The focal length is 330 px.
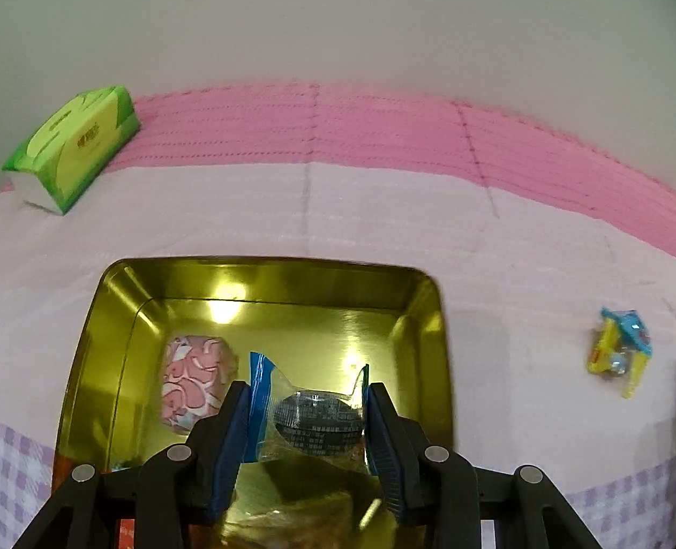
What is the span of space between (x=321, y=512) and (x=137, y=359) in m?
0.136

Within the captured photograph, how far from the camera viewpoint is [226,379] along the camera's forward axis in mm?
153

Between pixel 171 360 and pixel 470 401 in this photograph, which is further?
pixel 470 401

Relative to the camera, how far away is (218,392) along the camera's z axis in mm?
145

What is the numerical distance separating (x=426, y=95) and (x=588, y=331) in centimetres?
29.6

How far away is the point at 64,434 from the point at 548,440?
0.270 m

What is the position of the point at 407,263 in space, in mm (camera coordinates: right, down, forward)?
(46, -7, 216)

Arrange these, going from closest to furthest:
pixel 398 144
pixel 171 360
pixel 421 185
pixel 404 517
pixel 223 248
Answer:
pixel 404 517 → pixel 171 360 → pixel 223 248 → pixel 421 185 → pixel 398 144

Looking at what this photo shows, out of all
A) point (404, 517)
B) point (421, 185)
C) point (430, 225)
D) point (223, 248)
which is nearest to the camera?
point (404, 517)

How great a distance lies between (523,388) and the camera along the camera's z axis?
175mm

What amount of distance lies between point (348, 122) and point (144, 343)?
0.861 feet

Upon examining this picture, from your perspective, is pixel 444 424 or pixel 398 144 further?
pixel 398 144

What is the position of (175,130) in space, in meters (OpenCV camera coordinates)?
(-0.162, -0.153, 0.287)

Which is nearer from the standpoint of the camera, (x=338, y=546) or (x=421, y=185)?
(x=338, y=546)

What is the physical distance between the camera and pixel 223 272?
160mm

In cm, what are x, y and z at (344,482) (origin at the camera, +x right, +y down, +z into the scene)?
(0.5, 10.4, 14.3)

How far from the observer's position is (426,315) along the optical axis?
161 millimetres

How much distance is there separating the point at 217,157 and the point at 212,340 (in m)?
0.183

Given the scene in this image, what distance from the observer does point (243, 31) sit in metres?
0.276

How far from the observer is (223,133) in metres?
0.286

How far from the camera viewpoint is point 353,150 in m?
0.276

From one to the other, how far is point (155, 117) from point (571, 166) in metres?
0.488

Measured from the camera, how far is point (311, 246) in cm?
21.8
